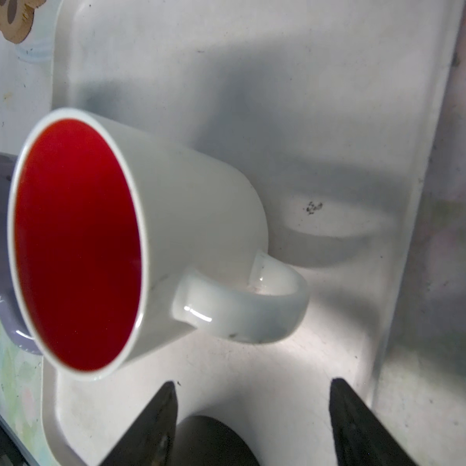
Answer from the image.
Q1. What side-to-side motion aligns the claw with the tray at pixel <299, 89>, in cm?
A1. 3 cm right

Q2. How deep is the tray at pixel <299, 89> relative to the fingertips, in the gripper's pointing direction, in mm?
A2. 83 mm

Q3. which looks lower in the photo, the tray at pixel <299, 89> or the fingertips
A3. the fingertips

